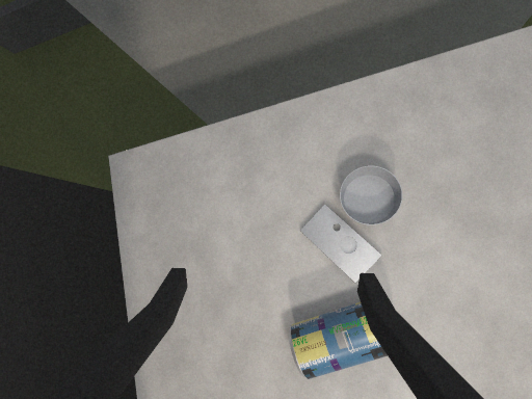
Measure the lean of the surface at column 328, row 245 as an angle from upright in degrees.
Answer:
90 degrees
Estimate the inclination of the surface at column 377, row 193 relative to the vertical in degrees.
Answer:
90 degrees
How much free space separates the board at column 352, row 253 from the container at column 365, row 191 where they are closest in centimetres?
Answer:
1.1 cm
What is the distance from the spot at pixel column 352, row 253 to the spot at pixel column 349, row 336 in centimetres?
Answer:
10.9 cm
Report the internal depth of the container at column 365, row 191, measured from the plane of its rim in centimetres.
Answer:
3.2 cm
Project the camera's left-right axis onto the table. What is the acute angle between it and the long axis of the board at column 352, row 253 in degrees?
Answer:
44 degrees
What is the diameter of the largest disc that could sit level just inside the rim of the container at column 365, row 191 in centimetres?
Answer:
7.4 cm
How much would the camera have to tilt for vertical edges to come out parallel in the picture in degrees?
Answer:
74 degrees
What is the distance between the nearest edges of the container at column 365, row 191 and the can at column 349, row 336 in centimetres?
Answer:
8.9 cm
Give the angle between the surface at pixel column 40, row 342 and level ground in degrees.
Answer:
90 degrees
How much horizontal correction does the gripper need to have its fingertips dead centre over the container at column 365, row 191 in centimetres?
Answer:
10.2 cm
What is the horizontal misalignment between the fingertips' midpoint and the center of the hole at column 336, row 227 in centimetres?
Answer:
4.5 cm
